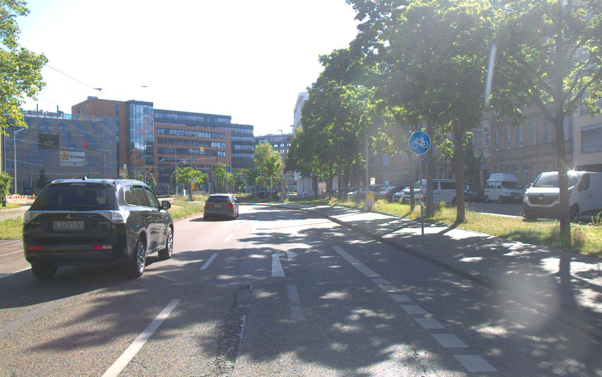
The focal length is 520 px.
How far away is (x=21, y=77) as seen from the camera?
30.4 m

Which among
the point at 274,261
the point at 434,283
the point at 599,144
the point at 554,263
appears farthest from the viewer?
the point at 599,144

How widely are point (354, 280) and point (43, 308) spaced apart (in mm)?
4917

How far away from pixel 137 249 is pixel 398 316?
464 cm

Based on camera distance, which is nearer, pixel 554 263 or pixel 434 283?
pixel 434 283

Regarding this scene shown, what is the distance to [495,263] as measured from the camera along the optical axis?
34.3 feet

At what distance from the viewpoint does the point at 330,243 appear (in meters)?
16.2

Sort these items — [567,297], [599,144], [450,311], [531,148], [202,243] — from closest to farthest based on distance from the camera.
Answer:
[450,311]
[567,297]
[202,243]
[599,144]
[531,148]

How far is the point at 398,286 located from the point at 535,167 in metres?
42.1

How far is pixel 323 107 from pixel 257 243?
97.9 feet

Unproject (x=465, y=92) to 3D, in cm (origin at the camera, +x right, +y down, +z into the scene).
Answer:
(571, -317, 1795)

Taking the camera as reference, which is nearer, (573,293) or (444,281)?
(573,293)

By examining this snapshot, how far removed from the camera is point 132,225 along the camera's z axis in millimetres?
8403

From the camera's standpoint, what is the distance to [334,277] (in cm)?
945

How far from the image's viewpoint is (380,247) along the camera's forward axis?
15.1 m

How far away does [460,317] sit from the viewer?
649 cm

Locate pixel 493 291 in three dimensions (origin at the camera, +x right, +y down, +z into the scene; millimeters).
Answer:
(3077, 1564, 8288)

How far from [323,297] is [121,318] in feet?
9.29

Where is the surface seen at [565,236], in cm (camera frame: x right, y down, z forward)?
(647, 111, 1268)

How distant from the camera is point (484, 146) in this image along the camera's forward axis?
5534 centimetres

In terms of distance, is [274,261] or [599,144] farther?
[599,144]

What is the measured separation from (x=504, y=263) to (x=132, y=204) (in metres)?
7.20

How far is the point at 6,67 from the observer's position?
2682 centimetres
